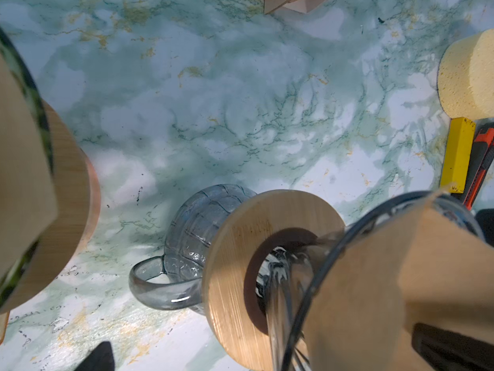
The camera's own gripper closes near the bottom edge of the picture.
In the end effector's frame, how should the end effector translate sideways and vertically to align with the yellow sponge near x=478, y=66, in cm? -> right by 33, then up by 8
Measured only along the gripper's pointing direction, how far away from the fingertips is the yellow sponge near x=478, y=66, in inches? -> 11
